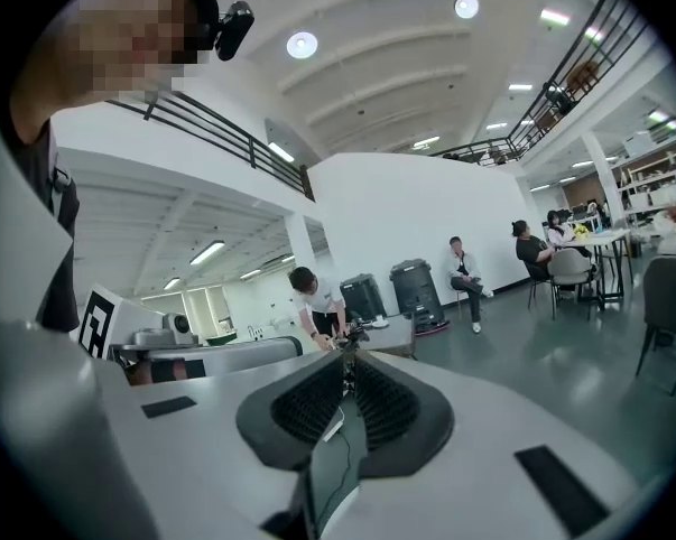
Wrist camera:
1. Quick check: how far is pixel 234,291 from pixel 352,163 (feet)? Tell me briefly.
About 18.8 ft.
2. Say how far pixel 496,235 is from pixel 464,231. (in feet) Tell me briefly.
Just about 2.1 ft.
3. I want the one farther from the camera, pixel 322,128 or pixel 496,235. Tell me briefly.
Farther: pixel 322,128
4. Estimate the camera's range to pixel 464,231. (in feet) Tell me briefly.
8.1 ft or so.
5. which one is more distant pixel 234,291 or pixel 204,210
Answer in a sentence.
I think pixel 234,291.
